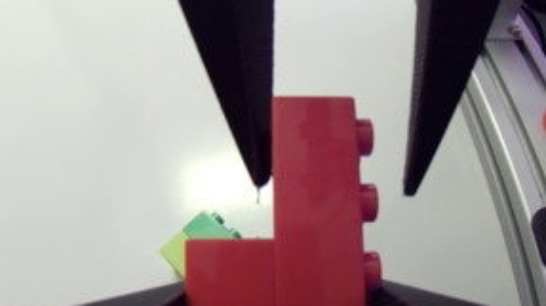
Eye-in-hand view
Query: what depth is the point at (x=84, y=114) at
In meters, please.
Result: about 0.359 meters
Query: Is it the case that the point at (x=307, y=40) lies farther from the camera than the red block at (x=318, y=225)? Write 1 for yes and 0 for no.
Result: 1
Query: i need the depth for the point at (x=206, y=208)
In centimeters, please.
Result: about 29.7 centimeters
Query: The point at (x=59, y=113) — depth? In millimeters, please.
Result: about 365 millimeters
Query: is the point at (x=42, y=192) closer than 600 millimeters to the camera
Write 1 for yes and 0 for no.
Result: 1
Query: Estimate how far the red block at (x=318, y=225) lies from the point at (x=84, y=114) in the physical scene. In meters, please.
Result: about 0.332 meters
